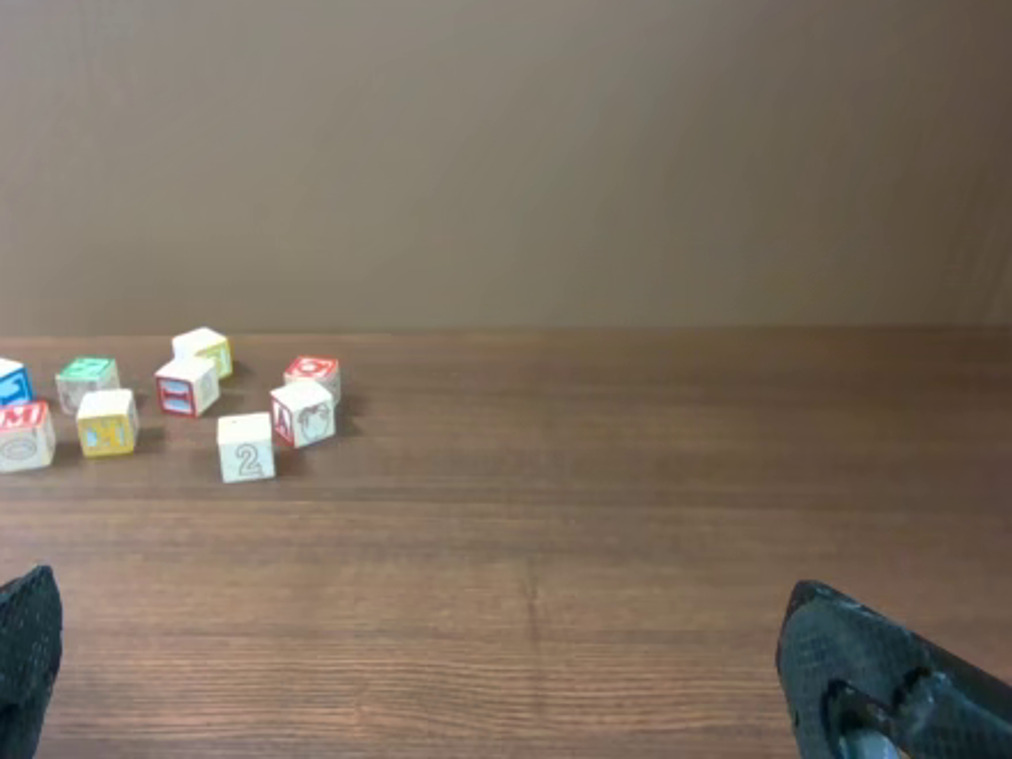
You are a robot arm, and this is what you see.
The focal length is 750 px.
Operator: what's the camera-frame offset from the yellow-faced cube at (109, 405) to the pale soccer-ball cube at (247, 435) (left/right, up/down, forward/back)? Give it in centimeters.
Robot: 9.3 to the right / 1.5 down / 2.9 back
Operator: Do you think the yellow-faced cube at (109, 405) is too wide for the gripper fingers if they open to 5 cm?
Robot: No.
